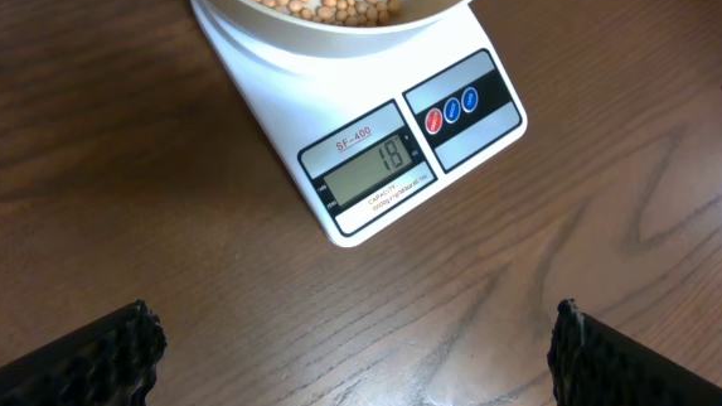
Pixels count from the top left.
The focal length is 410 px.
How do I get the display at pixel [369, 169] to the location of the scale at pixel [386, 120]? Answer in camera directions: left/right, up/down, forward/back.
1 cm right, then 3 cm up, then 0 cm forward
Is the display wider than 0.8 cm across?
yes
